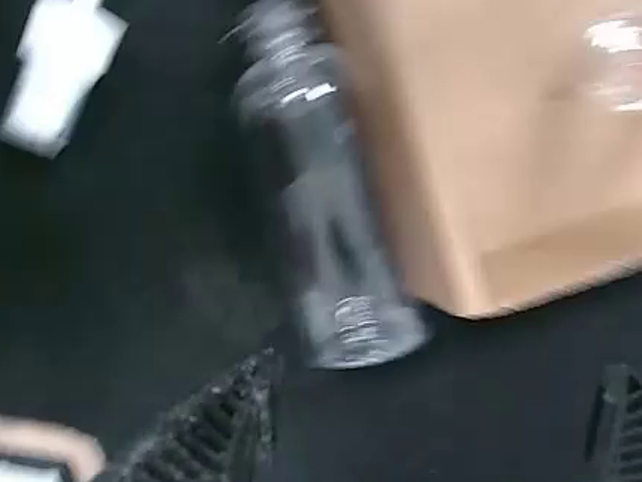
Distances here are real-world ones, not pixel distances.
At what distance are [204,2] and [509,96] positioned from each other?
0.11 meters

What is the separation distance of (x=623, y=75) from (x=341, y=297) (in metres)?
0.14

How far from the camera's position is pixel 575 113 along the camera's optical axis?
0.796 ft

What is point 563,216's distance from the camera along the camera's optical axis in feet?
0.80

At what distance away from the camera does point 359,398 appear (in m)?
0.24

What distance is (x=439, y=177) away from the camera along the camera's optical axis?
0.19 metres

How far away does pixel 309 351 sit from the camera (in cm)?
23.8

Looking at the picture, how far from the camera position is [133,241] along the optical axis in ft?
0.73

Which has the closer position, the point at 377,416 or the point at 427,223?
the point at 427,223

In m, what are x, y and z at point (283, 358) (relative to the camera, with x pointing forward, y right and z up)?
(0.236, -0.013, -0.041)

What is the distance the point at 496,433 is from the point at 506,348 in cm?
3.4

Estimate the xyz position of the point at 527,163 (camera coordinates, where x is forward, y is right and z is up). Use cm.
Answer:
(24.1, 7.3, 2.7)

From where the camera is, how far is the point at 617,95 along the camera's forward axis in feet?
0.80

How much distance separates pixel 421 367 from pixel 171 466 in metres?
0.16

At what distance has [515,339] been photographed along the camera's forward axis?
0.25m

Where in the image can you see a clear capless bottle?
(323,238)

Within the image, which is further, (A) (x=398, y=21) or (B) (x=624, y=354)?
(B) (x=624, y=354)
